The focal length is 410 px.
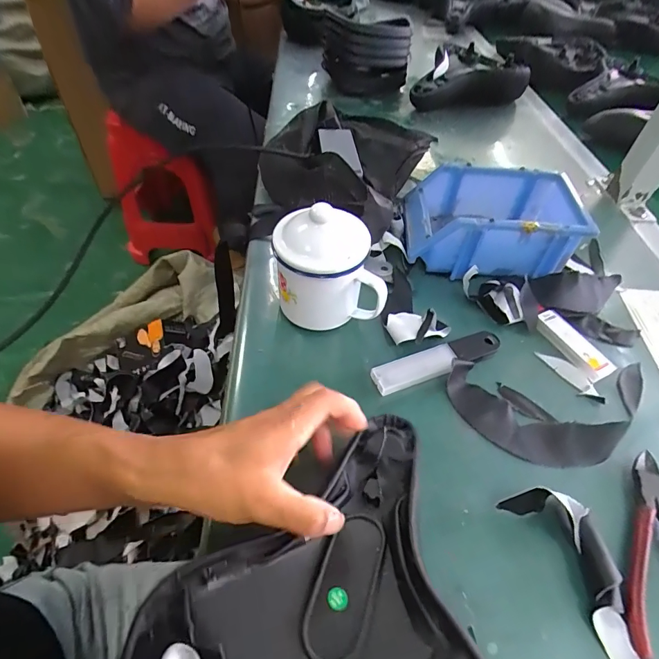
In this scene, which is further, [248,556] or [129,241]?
[129,241]

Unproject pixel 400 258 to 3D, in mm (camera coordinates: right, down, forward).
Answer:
(82, -82, 477)

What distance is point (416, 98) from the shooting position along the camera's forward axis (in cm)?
78.6

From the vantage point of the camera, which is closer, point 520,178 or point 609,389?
point 609,389

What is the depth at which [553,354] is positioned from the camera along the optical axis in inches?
15.67

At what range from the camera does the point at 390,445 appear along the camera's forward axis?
29.4 centimetres

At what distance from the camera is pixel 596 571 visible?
0.884ft

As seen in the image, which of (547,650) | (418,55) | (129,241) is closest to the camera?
(547,650)

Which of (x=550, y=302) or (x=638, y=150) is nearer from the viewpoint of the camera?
(x=550, y=302)

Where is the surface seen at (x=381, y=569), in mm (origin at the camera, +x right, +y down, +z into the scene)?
(29, 135, 231)

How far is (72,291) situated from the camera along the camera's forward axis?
1.515m

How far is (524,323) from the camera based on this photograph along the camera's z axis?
1.379 feet

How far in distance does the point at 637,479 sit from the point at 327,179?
43.9cm

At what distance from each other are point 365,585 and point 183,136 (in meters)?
1.225

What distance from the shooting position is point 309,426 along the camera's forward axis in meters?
0.258

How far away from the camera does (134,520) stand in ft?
2.127

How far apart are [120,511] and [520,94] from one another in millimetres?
1061

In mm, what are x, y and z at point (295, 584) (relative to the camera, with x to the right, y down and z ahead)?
(-19, 140, 225)

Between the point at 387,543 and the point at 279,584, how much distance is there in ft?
0.214

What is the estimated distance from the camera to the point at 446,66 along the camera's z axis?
2.751ft

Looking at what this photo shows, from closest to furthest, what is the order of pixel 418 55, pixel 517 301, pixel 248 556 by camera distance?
pixel 248 556 → pixel 517 301 → pixel 418 55

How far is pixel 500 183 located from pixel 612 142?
43.6 centimetres

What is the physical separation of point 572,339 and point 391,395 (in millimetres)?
190
